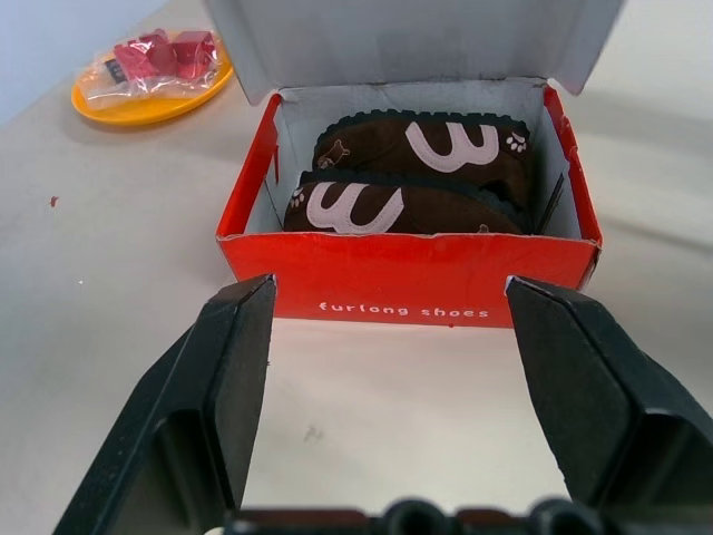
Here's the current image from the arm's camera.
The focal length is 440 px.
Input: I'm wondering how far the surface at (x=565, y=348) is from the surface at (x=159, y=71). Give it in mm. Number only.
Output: 507
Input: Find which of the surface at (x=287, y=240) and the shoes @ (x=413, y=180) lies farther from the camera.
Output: shoes @ (x=413, y=180)
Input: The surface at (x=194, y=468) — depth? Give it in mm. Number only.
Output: 63
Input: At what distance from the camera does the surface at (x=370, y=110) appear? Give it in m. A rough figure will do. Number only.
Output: 0.31
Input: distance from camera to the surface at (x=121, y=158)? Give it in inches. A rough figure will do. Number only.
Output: 17
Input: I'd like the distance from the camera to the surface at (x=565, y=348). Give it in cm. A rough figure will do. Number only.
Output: 8
